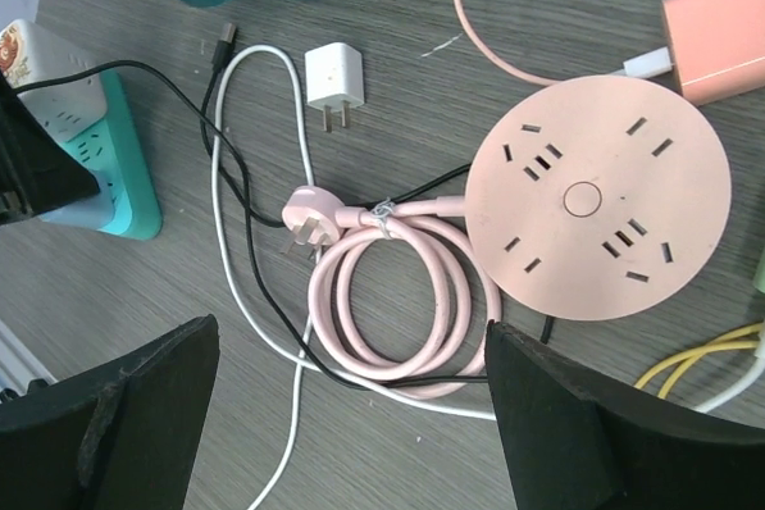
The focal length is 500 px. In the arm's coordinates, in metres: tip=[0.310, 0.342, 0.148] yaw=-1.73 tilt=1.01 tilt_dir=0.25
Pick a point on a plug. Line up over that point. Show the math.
Plug: at (333, 64)
Spot straight below the gripper: (483, 311)
Gap right in the picture ≈ -0.073 m
Gap up in the picture ≈ 0.132 m
Picture right, in the arm's axes = (cos(yaw), sin(yaw)) = (cos(-1.73), sin(-1.73)) = (-0.159, -0.987)
Picture up, in the arm's axes = (-sin(yaw), cos(yaw)) = (0.987, -0.159)
Move = gap right · picture right + gap up · picture up = -0.073 · (-0.159, -0.987) + 0.132 · (0.987, -0.159) = (0.142, 0.051) m
Target = tip + move = (0.310, 0.342) + (0.142, 0.051) = (0.452, 0.393) m
Distance to move = √(0.142² + 0.051²) = 0.151 m
Already lined up (within 0.02 m)? 0.151 ≥ 0.02, so no
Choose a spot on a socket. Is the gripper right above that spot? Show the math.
Socket: at (599, 186)
Spot straight below the gripper: (483, 311)
Gap right in the picture ≈ 0.058 m
Gap up in the picture ≈ 0.054 m
Picture right, in the arm's axes = (cos(yaw), sin(yaw)) = (cos(-1.73), sin(-1.73)) = (-0.159, -0.987)
Picture up, in the arm's axes = (-sin(yaw), cos(yaw)) = (0.987, -0.159)
Move = gap right · picture right + gap up · picture up = 0.058 · (-0.159, -0.987) + 0.054 · (0.987, -0.159) = (0.044, -0.066) m
Target = tip + move = (0.310, 0.342) + (0.044, -0.066) = (0.354, 0.276) m
Distance to move = √(0.044² + (-0.066)²) = 0.079 m
Lined up (within 0.02 m)? 0.079 ≥ 0.02, so no
